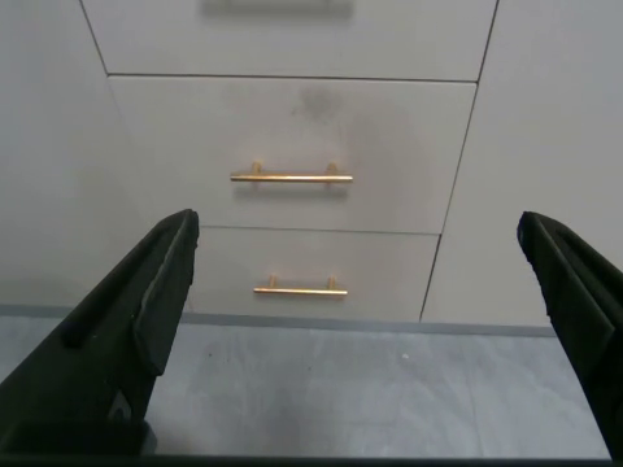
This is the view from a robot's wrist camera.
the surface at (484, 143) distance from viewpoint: 512mm
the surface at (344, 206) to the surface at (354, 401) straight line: 348mm
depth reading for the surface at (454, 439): 672mm
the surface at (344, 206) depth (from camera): 603mm
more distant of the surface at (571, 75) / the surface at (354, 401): The surface at (354, 401)
